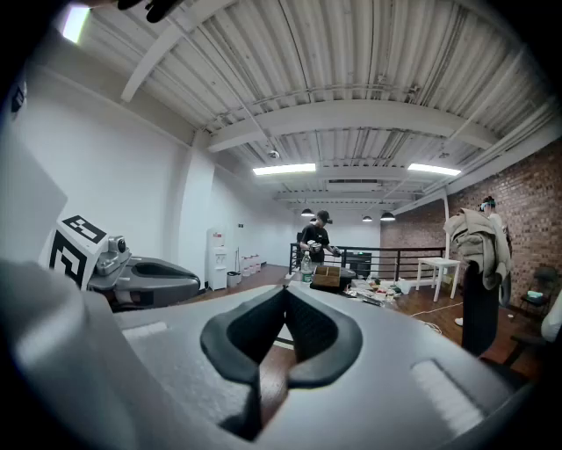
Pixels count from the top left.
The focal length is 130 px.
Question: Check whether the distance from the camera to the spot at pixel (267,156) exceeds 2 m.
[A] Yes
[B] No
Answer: [A] Yes

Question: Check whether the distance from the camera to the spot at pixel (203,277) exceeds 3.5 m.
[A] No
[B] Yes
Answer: [A] No

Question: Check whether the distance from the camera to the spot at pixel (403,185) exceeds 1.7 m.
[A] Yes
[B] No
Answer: [A] Yes

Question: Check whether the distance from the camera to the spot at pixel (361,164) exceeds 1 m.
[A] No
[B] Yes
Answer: [B] Yes

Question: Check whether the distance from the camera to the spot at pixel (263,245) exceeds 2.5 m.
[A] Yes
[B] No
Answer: [A] Yes

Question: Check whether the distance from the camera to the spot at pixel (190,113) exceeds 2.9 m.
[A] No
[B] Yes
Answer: [A] No

